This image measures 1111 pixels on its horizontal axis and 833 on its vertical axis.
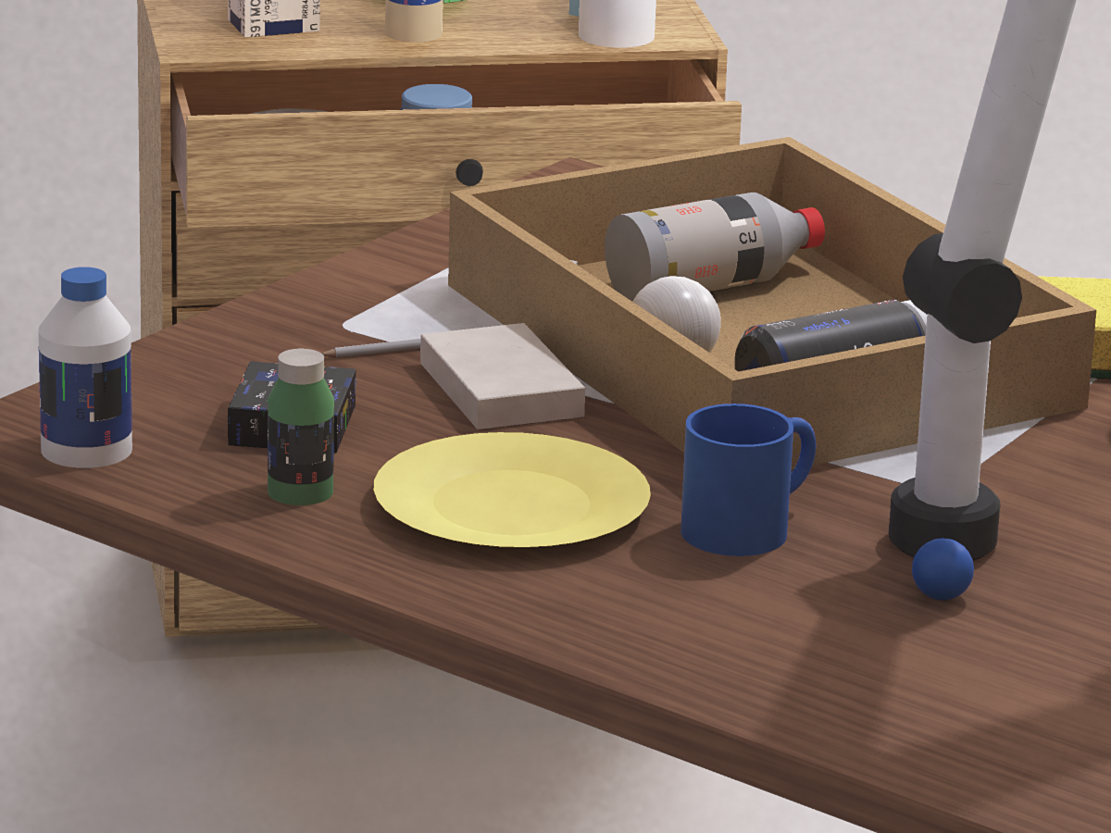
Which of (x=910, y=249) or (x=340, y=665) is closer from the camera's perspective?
(x=910, y=249)

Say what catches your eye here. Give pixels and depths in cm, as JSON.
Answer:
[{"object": "ball", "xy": [942, 569], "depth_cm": 249.1}, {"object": "pen", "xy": [373, 348], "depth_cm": 285.4}]

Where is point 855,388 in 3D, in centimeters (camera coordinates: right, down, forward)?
(20.3, -1.9, 269.5)

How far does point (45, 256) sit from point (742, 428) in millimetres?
2859

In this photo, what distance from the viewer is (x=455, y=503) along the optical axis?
8.584 feet

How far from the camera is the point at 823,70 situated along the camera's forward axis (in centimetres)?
617.2

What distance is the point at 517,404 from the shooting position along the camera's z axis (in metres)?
2.741

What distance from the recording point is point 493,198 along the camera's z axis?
9.728 feet

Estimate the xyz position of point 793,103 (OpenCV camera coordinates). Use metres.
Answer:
(0.362, -0.476, 6.023)

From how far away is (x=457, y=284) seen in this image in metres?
2.972

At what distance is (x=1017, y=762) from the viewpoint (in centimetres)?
231.8

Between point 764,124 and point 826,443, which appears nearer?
point 826,443

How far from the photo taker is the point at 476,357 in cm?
279.7

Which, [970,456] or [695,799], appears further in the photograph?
[695,799]

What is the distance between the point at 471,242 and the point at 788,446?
18.27 inches

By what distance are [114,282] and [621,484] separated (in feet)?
8.877

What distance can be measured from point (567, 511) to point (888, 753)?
0.369 metres

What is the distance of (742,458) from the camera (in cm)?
253.8
